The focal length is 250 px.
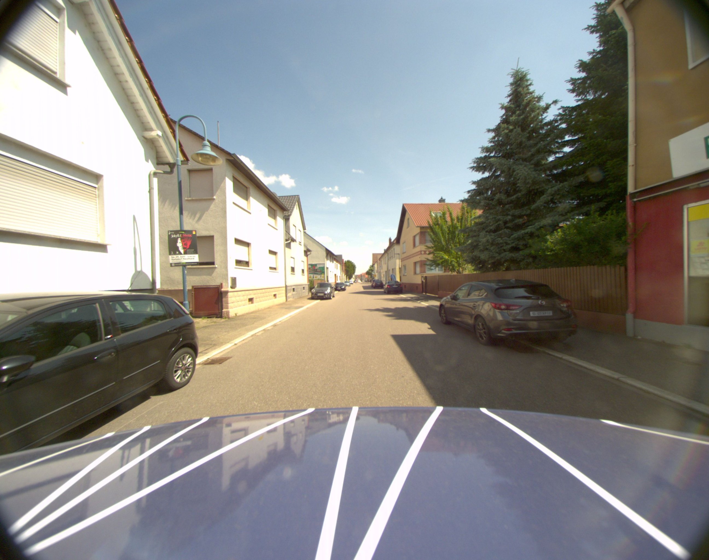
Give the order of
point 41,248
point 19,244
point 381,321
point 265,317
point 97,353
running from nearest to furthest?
point 97,353 < point 19,244 < point 41,248 < point 381,321 < point 265,317

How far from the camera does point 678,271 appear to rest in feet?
15.7

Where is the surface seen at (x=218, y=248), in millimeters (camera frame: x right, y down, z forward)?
(-5739, -1440, 10434)

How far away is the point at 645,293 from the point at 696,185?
2.18 m

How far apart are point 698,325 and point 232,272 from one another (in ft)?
44.0

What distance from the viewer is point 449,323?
780 centimetres

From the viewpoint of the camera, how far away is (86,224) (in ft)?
16.9

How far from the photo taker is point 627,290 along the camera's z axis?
5.77 m

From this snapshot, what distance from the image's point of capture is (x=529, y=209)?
9.66 metres

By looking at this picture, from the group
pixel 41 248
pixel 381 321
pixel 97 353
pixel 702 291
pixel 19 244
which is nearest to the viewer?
pixel 97 353

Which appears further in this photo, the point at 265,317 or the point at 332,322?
the point at 265,317

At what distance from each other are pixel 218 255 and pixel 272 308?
5192 millimetres

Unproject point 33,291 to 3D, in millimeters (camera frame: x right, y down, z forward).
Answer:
(-5429, 154, 4190)

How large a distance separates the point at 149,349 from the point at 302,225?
22.7 m

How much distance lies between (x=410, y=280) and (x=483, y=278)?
53.9ft

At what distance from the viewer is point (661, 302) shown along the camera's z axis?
508 centimetres

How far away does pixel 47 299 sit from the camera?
438cm

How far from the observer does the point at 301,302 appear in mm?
18591

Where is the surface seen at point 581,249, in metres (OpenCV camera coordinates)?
(5.84, -0.86, 6.45)

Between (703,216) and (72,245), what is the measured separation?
1181cm

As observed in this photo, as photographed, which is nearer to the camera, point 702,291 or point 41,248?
point 41,248

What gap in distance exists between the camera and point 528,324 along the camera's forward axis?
491 cm

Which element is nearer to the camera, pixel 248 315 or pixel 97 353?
pixel 97 353
